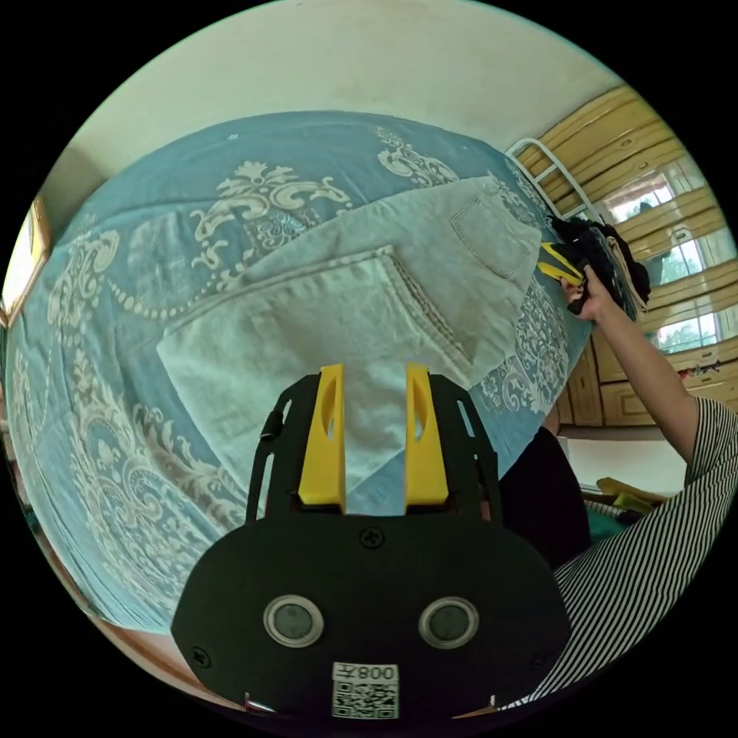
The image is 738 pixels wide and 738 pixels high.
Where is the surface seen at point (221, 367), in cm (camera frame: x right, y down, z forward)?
(-16.2, -1.0, 19.7)

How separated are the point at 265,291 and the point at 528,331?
49.6cm

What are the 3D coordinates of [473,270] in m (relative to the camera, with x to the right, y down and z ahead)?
(0.185, -0.195, 0.344)

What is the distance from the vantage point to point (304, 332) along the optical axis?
0.760ft

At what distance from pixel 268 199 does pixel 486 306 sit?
40.3 centimetres

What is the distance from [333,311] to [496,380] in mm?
284

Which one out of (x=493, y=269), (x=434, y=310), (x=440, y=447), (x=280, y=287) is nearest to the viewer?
(x=440, y=447)

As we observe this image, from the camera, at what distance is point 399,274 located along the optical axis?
0.912 ft

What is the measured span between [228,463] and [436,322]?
313 mm

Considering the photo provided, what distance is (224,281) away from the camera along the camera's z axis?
0.210m

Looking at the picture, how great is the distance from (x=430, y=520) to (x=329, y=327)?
0.733 feet

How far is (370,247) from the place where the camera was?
0.895 ft

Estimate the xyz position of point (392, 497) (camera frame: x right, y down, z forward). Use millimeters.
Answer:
(24, 150, 243)

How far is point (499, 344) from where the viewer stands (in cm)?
34.4

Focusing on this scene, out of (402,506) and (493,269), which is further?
(493,269)

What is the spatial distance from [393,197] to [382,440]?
1.332 ft

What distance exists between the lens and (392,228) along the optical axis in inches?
11.48

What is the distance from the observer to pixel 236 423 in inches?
7.51

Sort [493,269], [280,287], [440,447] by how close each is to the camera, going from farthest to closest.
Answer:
1. [493,269]
2. [280,287]
3. [440,447]

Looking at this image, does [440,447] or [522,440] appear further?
[522,440]

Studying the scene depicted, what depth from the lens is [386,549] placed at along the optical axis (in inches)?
1.75

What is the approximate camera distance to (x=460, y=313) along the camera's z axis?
315 millimetres

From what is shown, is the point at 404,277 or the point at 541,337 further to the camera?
the point at 541,337
